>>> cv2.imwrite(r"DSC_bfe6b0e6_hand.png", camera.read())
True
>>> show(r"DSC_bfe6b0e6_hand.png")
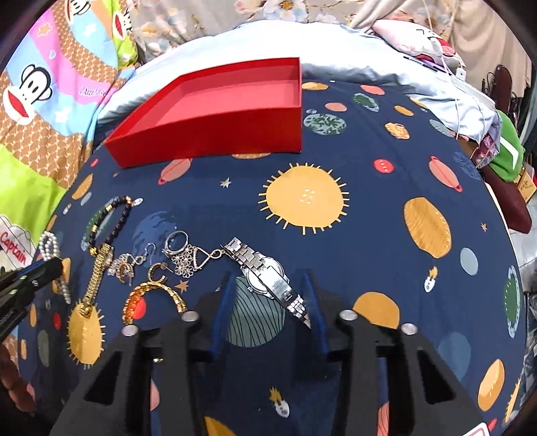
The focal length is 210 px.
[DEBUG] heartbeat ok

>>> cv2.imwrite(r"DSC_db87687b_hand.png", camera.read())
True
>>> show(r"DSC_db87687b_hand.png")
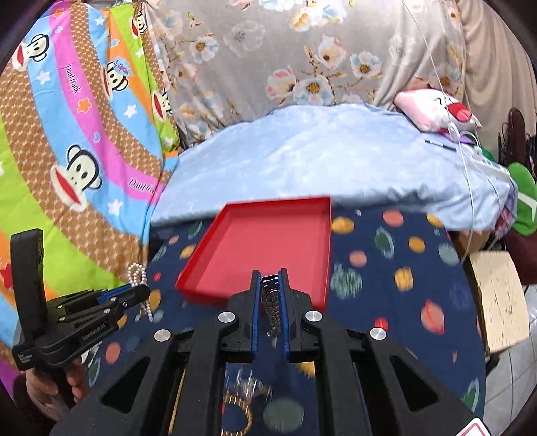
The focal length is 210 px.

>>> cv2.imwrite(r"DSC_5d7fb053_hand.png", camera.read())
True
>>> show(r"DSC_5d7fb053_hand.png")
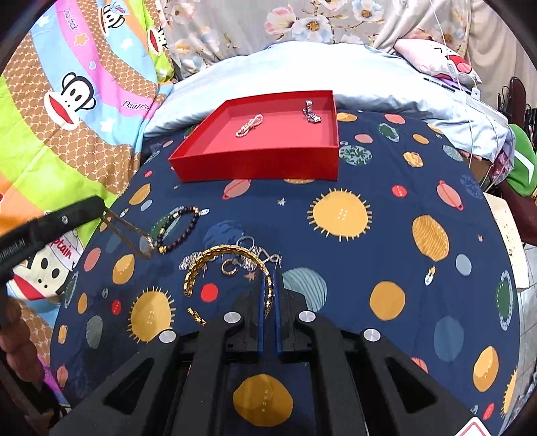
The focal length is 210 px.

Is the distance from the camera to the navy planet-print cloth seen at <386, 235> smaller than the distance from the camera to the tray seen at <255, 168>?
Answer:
yes
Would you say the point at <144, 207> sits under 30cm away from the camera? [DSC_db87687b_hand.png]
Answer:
no
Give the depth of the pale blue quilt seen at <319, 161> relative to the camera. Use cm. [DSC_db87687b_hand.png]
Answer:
Roughly 57.0cm from the viewpoint.
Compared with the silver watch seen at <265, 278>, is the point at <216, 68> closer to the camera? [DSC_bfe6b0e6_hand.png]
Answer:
no
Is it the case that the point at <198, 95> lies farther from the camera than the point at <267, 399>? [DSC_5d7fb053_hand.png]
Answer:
yes
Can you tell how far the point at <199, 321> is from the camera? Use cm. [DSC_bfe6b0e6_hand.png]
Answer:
It's roughly 7.4cm from the lens.
